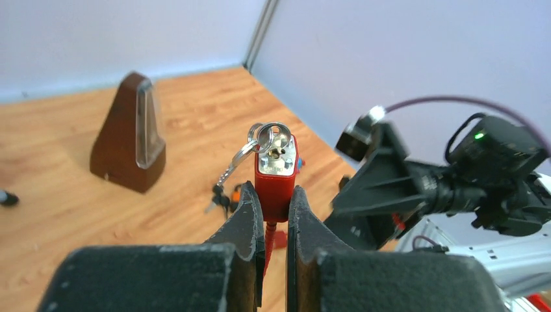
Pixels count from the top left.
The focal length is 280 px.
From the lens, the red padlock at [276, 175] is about 11.7 cm away.
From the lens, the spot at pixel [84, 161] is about 49.7 cm away.
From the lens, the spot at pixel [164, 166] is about 55.8 cm away.
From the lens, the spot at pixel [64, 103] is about 55.9 cm away.
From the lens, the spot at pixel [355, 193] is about 25.4 cm away.
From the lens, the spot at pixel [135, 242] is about 44.1 cm away.
